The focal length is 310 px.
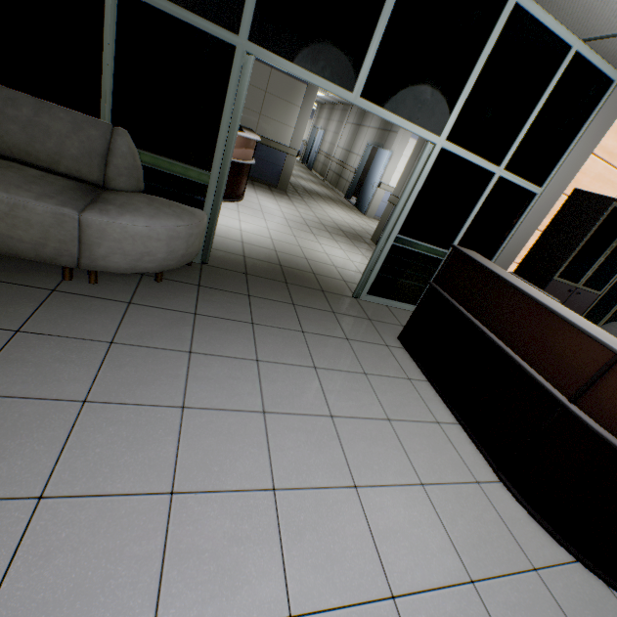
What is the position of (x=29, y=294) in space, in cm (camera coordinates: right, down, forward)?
(-195, -10, 220)

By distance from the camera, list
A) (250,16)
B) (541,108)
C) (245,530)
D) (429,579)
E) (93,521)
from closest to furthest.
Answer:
1. (93,521)
2. (245,530)
3. (429,579)
4. (250,16)
5. (541,108)

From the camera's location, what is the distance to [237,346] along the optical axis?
2517mm

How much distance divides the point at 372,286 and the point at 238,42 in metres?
2.89

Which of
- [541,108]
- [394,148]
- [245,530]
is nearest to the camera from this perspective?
[245,530]

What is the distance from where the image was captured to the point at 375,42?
8.99 feet

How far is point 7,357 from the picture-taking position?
5.73ft

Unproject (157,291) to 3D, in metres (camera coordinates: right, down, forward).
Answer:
(-1.33, -0.15, 2.76)

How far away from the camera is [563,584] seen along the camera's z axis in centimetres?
179

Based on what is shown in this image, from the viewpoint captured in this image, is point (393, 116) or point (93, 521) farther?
point (393, 116)

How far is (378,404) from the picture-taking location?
2539 millimetres

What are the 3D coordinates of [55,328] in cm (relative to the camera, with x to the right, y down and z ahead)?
(-164, 12, 203)

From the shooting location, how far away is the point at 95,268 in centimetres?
244

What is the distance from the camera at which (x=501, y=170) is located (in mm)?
3671

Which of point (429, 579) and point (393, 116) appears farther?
point (393, 116)

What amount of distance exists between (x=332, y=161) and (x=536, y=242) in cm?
1183

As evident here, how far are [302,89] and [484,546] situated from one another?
921 centimetres

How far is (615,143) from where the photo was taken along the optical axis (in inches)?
150

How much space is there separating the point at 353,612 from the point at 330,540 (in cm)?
27

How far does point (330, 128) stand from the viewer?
51.2ft

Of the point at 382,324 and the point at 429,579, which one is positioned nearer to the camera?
the point at 429,579

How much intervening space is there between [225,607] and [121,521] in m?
0.54

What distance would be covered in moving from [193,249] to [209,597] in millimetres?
2553
